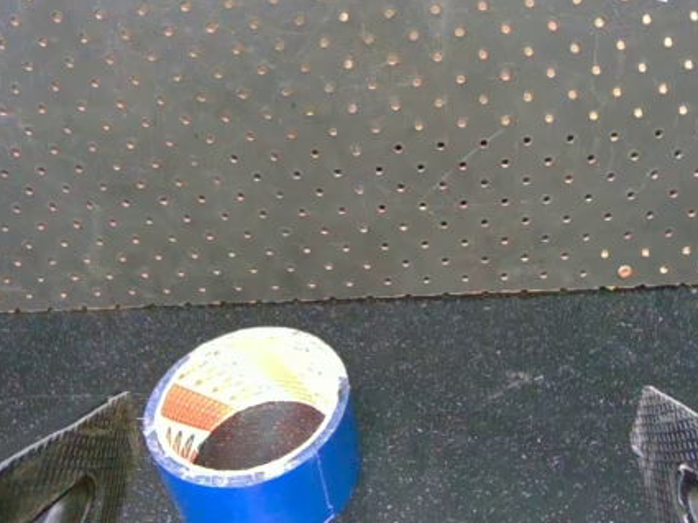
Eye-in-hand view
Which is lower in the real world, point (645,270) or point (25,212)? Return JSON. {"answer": "point (645,270)"}
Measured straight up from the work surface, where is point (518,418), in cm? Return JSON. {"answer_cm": 0.0}
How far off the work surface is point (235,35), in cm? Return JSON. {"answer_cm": 18.0}
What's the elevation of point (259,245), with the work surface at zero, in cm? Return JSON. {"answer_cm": 4.5}
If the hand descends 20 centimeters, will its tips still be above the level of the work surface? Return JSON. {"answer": false}
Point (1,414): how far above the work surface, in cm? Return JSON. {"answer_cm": 0.0}
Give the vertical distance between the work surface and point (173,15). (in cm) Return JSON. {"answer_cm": 19.4}
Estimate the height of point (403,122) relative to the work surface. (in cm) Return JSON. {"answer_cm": 12.3}
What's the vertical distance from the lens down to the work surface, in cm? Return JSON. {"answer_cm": 23.1}
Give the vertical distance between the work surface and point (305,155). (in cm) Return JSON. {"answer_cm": 10.6}
